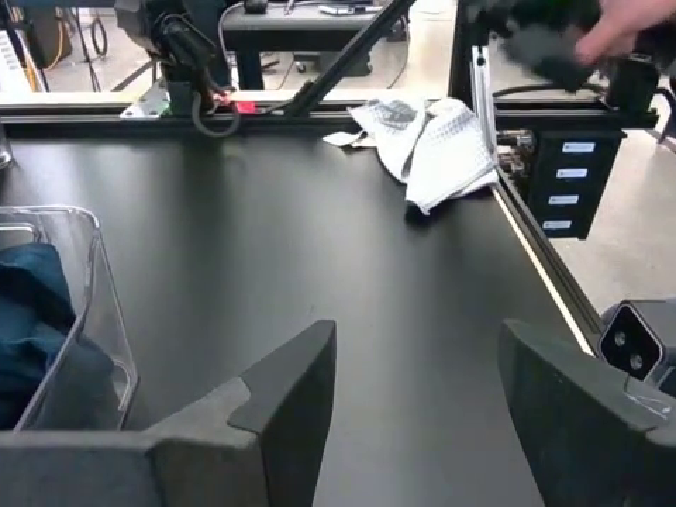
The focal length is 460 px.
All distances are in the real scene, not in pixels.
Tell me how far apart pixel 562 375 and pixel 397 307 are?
0.269 m

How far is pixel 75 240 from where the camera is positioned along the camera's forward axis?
255 mm

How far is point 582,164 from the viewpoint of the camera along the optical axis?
635 millimetres

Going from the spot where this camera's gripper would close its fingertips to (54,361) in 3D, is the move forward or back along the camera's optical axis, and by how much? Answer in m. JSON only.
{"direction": "forward", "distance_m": 0.093}

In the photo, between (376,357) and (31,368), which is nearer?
(31,368)

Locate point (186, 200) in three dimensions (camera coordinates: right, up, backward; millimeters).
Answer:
(-149, 52, -469)

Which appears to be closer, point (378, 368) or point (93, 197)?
point (378, 368)

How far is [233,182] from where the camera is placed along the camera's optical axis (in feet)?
1.631

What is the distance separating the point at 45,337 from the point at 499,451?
0.790 ft

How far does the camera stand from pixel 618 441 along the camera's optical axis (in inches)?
2.29

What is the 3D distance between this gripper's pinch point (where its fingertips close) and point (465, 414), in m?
0.187

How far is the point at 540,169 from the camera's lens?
2.103 ft

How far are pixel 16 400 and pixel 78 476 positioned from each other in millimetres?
214

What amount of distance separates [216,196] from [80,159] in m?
0.186

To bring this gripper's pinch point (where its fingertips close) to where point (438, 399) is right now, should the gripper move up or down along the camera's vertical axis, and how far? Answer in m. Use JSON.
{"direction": "down", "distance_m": 0.070}

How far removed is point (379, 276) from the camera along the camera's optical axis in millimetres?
370

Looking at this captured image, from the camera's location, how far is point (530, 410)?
0.085m

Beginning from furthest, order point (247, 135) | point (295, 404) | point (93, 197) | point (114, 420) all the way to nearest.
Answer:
1. point (247, 135)
2. point (93, 197)
3. point (114, 420)
4. point (295, 404)

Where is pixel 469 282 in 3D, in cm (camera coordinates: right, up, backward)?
(10.7, -2.4, -36.3)

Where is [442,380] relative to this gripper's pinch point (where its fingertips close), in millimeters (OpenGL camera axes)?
(48, -62, -179)

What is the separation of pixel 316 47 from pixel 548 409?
985 millimetres

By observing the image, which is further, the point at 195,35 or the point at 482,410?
the point at 195,35

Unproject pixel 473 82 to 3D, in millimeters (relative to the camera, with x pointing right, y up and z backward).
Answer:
(170, 213, -556)

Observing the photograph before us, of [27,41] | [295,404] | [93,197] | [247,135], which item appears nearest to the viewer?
[295,404]

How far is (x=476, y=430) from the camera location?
259 millimetres

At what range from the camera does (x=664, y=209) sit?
199.7cm

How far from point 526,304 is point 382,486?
180 mm
